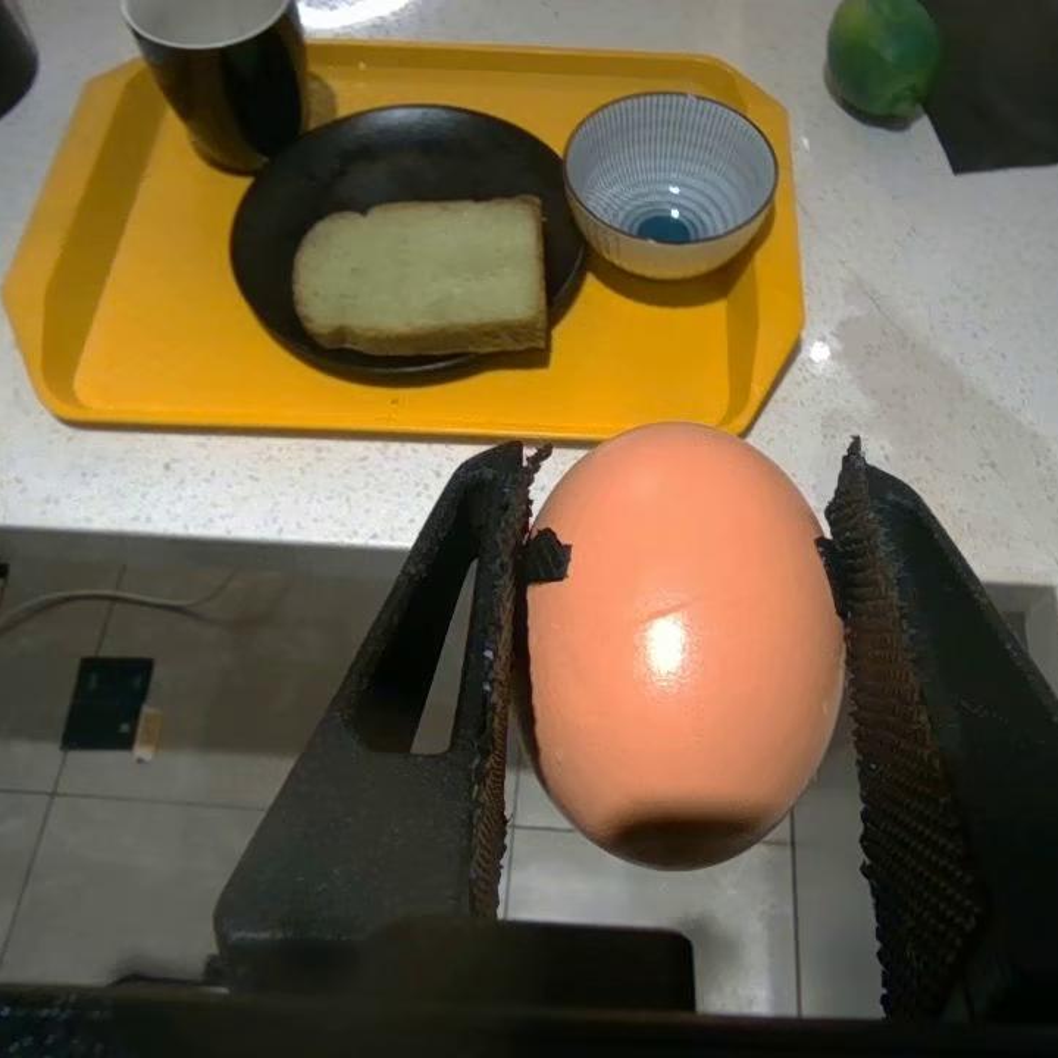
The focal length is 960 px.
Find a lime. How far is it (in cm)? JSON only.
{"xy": [897, 53], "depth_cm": 57.6}
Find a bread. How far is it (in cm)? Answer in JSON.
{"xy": [419, 276], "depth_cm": 51.1}
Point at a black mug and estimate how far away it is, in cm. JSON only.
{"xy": [237, 46], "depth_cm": 49.6}
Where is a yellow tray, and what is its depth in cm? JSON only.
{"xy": [152, 354], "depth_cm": 52.2}
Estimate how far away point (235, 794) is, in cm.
123.7
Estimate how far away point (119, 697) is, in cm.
129.0
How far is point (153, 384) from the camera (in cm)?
51.4
